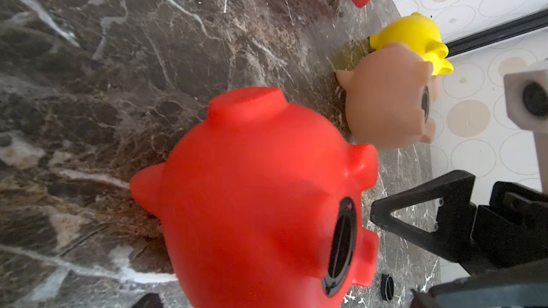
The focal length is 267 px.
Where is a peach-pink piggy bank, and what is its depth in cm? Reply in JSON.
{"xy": [385, 105], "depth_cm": 29.7}
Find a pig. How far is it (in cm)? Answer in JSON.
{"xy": [252, 215], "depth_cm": 9.7}
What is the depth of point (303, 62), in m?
0.296
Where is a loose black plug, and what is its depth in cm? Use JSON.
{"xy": [385, 287], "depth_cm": 38.6}
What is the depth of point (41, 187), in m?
0.118
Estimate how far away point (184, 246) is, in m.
0.104
